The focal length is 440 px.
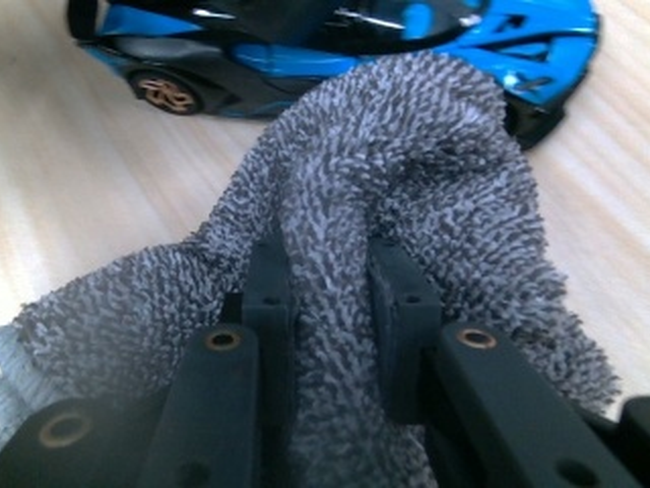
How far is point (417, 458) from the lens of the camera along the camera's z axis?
74mm

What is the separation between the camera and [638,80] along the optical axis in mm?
138

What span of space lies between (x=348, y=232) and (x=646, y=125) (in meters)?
0.11

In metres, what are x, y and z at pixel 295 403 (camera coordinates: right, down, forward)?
(-0.005, 0.026, 0.073)

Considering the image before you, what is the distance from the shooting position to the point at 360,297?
79 mm

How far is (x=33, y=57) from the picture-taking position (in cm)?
16.1

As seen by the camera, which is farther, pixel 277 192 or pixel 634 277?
pixel 634 277

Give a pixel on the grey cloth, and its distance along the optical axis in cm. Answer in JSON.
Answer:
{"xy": [403, 173], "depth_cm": 8.9}

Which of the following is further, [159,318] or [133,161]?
[133,161]

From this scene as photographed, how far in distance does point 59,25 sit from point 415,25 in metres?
0.14

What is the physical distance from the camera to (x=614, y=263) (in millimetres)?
122

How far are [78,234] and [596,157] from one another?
0.517 ft

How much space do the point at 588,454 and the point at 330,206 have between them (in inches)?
2.09

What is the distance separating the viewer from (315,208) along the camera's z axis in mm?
84

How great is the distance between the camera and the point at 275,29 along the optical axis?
4.25 inches

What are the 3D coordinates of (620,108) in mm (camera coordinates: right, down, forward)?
(85, -39, 136)

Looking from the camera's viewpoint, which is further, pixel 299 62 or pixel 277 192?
pixel 299 62

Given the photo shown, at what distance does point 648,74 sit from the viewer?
0.14 m
